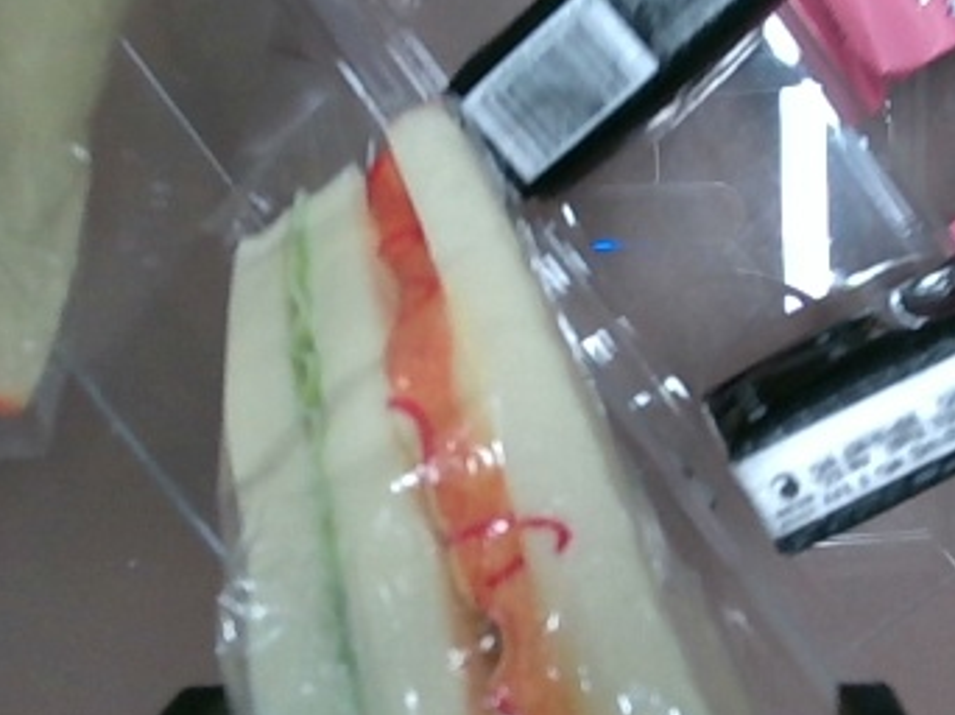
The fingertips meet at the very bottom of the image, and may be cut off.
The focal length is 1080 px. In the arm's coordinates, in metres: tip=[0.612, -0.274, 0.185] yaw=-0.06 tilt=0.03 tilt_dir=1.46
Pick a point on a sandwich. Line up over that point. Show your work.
Sandwich: pixel (464, 613)
Going straight down, the gripper lands at: (547, 700)
Gap right in the image ≈ -0.006 m
Gap up in the image ≈ 0.024 m
Image right, in the arm's axes = (cos(yaw), sin(yaw)) = (cos(-0.06), sin(-0.06)) = (0.998, -0.060)
Image up, in the arm's axes = (-sin(yaw), cos(yaw)) = (0.060, 0.998)
Move = gap right · image right + gap up · image up = -0.006 · (0.998, -0.060) + 0.024 · (0.060, 0.998) = (-0.005, 0.024) m
Target = tip + move = (0.612, -0.274) + (-0.005, 0.024) = (0.607, -0.250) m
Length of the move = √((-0.005)² + 0.024²) = 0.025 m
Lined up before moving (within 0.02 m)? 0.025 ≥ 0.02, so no
